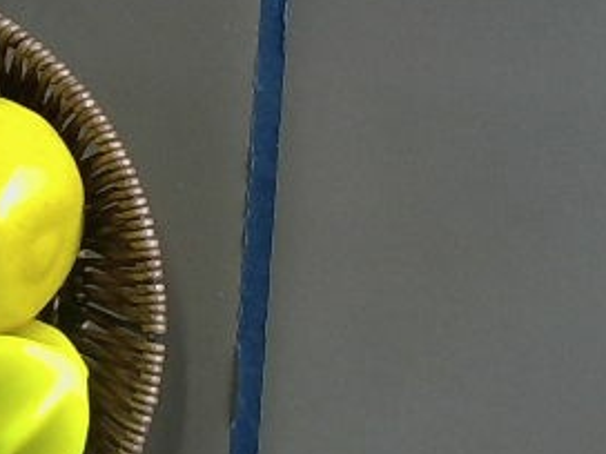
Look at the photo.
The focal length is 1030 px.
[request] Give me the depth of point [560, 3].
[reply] 35.3 centimetres.
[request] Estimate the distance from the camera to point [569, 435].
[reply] 36.7 centimetres.
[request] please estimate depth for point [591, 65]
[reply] 35.4 centimetres.
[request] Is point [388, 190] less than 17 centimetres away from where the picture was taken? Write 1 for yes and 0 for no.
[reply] 0
